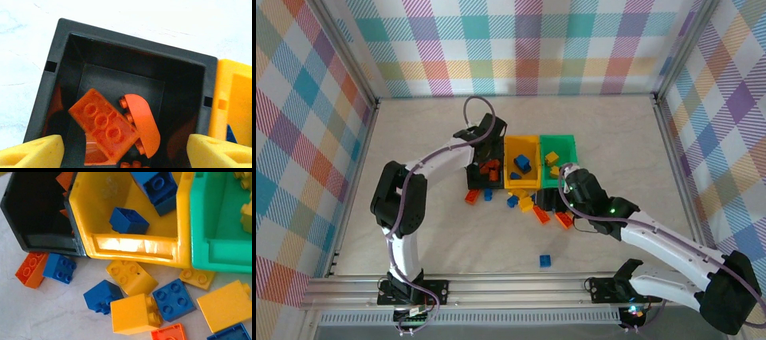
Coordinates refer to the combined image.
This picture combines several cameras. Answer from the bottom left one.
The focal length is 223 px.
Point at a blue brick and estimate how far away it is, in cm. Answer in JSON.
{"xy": [173, 299], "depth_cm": 21.5}
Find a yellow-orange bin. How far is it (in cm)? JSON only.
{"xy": [133, 243], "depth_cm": 21.9}
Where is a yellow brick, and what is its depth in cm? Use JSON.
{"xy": [133, 313], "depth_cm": 21.5}
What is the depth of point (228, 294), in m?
0.183
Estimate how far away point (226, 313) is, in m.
0.180
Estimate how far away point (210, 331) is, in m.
0.211
